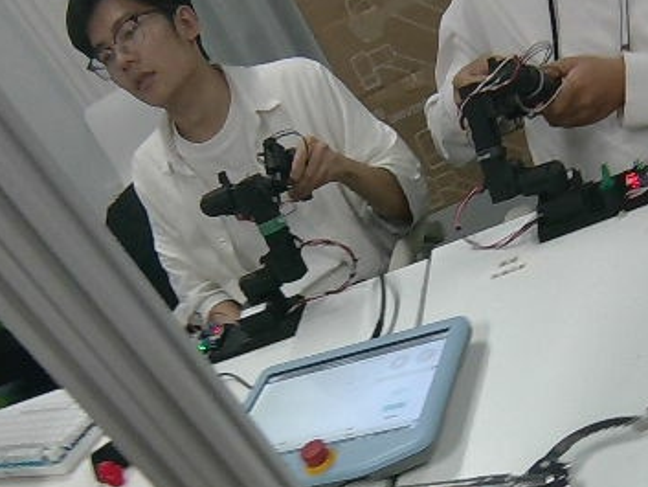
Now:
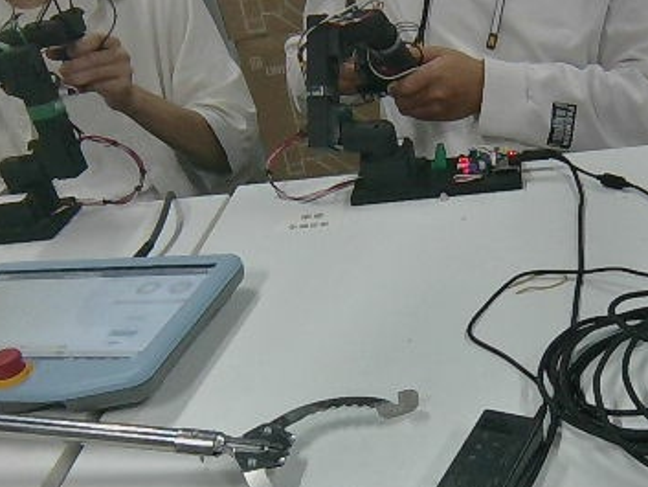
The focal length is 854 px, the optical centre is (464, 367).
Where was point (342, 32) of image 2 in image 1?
[495, 95]
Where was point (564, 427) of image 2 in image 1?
out of view
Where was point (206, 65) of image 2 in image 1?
[369, 136]
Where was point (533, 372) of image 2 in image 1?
out of view
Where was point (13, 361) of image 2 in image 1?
[321, 449]
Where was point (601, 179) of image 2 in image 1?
out of view
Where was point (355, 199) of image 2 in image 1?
[542, 236]
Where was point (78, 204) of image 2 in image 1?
[305, 300]
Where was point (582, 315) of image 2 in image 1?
out of view
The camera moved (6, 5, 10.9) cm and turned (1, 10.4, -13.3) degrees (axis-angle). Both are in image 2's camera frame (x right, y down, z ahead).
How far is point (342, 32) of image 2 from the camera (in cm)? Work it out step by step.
In image 1: (495, 95)
Lens distortion: small
With the camera's turn undone = (495, 95) rotated by (-1, -10.4, 13.3) degrees = (401, 107)
Shift in y = 107 - 32 = 75 px
Pixels from centre = 107 - 367 = -260 px
Depth = (focal length * move down - pixels from centre * move ahead) / shift = (854 * 5 - (-260) * 10.9) / 75 = (4270 - (-2834)) / 75 = 7104 / 75 = 94.7 cm
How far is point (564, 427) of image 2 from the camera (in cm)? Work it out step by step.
In image 1: out of view, so can't triangulate
Estimated depth: about 62.9 cm
